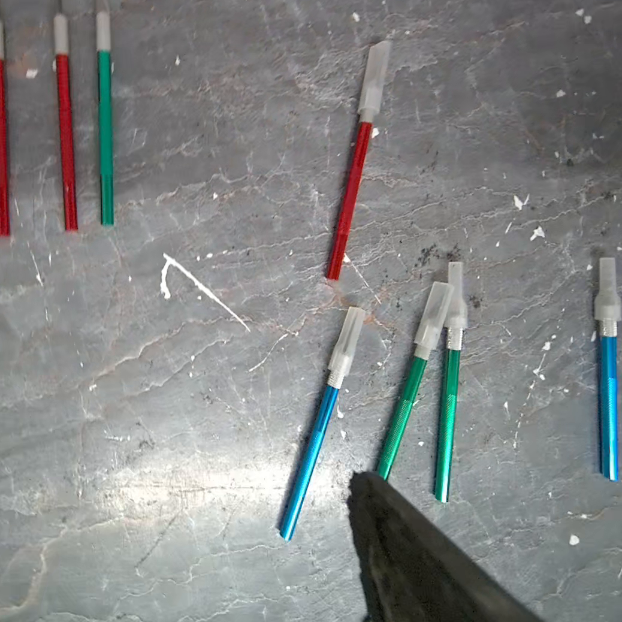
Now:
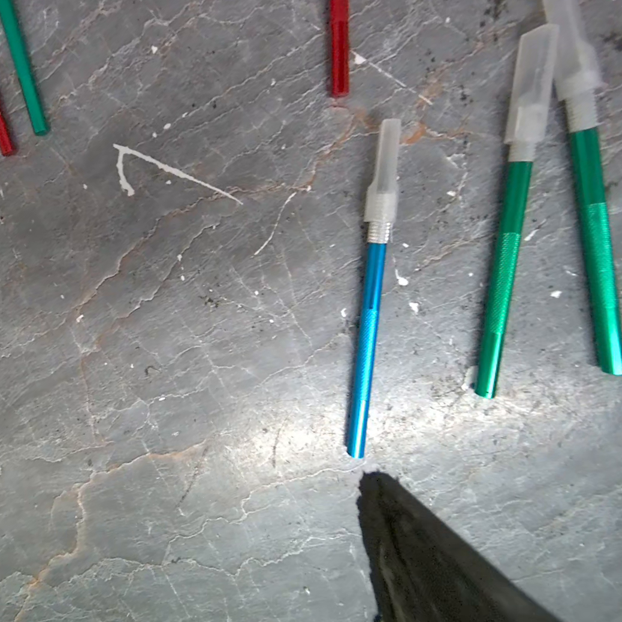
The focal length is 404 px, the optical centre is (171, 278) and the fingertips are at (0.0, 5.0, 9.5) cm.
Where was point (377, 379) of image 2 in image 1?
[311, 481]
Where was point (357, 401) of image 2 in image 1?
[295, 495]
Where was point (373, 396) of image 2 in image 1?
[307, 493]
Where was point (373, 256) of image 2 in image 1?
[328, 394]
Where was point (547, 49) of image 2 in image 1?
[446, 297]
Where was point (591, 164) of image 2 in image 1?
[453, 370]
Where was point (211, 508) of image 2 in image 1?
[164, 570]
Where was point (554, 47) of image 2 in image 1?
[450, 298]
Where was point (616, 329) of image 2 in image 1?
[447, 472]
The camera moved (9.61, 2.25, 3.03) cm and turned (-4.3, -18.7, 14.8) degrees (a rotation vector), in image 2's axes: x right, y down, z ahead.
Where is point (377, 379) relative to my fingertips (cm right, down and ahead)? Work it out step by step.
Match in image 1: (311, 481)
Lens distortion: small
With the camera's turn undone = (311, 481) rotated by (4.3, 18.7, -14.8) degrees = (531, 415)
Disparity in x = 531 − 377 = 154 px
Pixels from centre = 531 − 171 = 360 px
Depth = (focal length × move right − pixels from centre × move ahead) / disparity = (404 × 9.61 − 360 × 3.03) / 154 = (3882.44 − 1090.8) / 154 = 2791.64 / 154 = 18.1 cm
Right of the camera ≈ 9.2 cm
Down from the camera ≈ 4.2 cm
Offset = (right, down, depth) − fingertips = (9.2, 4.2, 18.1) − (0.0, 5.0, 9.5) = (9.2, -0.8, 8.6) cm
Would the fingertips close on that exact spot? no
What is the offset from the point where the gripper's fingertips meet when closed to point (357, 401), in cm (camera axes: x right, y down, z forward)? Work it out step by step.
Match in image 1: (295, 495)
Lens distortion: small
With the camera's turn undone = (295, 495) rotated by (4.3, 18.7, -14.8) degrees = (513, 433)
Disparity in x = 513 − 357 = 156 px
Pixels from centre = 513 − 171 = 342 px
Depth = (focal length × move right − pixels from centre × move ahead) / disparity = (404 × 9.61 − 342 × 3.03) / 156 = (3882.44 − 1036.26) / 156 = 2846.18 / 156 = 18.2 cm
Right of the camera ≈ 8.4 cm
Down from the camera ≈ 5.2 cm
Offset = (right, down, depth) − fingertips = (8.4, 5.2, 18.2) − (0.0, 5.0, 9.5) = (8.4, 0.2, 8.7) cm
Would the fingertips close on that exact spot? no
